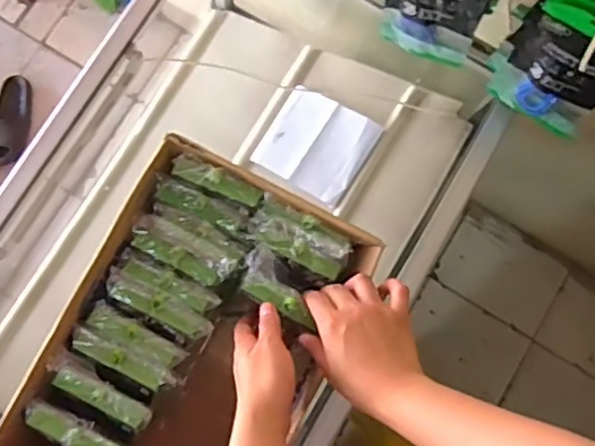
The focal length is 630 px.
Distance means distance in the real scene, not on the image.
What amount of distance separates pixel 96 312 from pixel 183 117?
1.891ft

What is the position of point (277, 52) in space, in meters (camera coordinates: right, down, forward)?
(-0.047, -0.386, 1.435)

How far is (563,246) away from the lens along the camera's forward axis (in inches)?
68.15

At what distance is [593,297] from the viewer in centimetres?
181.5

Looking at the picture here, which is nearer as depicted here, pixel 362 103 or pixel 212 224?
pixel 212 224

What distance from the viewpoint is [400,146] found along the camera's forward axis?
0.99 m

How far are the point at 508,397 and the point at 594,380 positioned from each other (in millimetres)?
232

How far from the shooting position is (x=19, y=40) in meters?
1.80

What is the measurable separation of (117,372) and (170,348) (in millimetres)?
54

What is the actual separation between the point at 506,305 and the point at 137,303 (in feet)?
4.65

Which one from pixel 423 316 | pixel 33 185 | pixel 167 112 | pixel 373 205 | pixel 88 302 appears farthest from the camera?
pixel 423 316

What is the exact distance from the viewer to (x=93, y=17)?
185.8 centimetres

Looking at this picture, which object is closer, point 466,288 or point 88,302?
point 88,302

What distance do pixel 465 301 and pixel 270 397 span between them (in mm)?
1402

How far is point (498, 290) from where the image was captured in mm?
1809

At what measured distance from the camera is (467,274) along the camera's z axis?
5.927 ft

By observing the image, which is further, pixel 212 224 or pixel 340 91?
pixel 340 91

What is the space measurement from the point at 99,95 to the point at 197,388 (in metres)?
0.40

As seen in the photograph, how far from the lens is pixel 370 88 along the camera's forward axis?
101.8cm

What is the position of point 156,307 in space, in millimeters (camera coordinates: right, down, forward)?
(-135, 81, 603)

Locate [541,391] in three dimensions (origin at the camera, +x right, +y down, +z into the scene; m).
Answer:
(0.667, 0.462, 1.778)

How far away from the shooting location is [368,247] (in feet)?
1.99

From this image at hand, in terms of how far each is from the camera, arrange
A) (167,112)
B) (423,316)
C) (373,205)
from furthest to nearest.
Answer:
(423,316)
(167,112)
(373,205)
